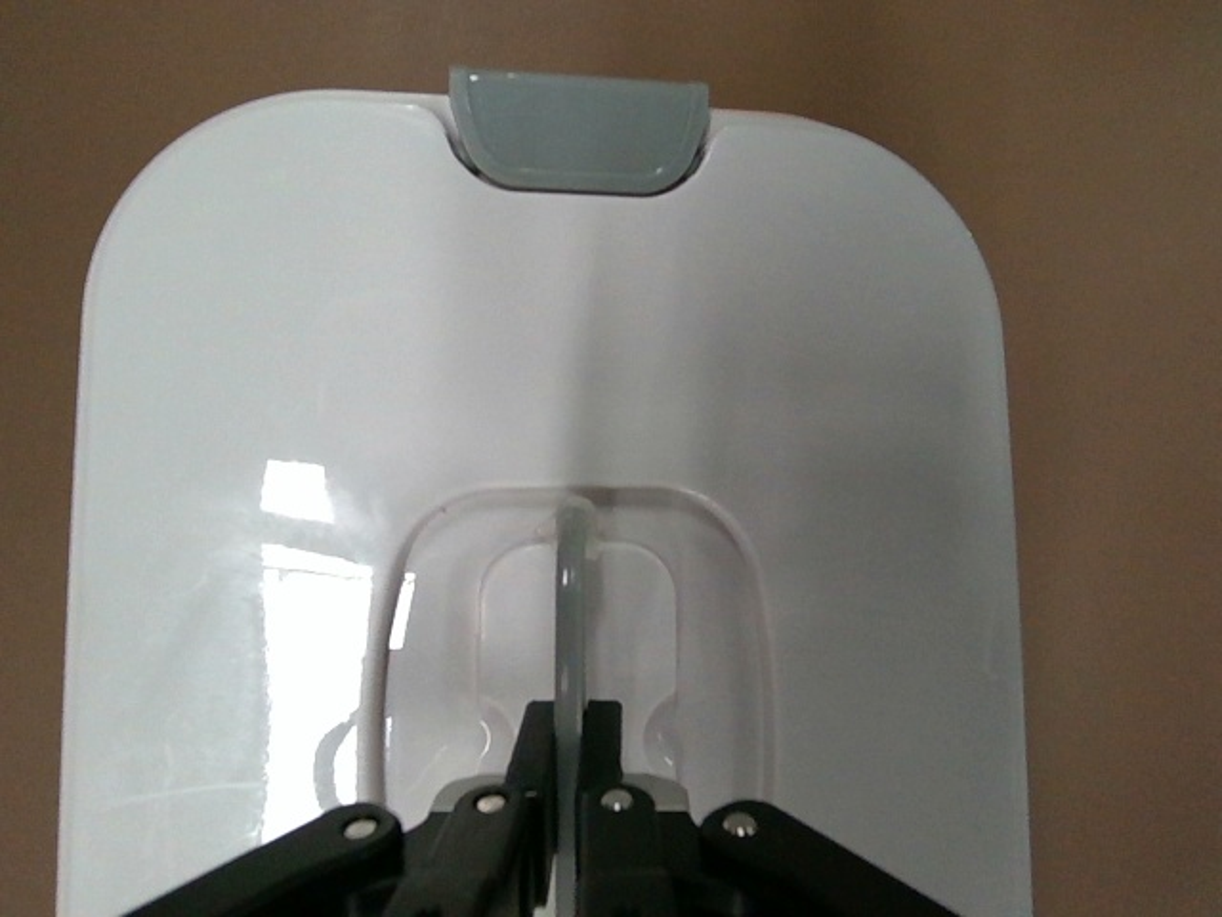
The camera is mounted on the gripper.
Could you tell me how long the grey clip is in the real world?
A. 6.1 cm B. 2.9 cm C. 2.0 cm D. 4.2 cm
Answer: A
Test: the grey clip width greater than 1 cm?
A. Yes B. No
Answer: A
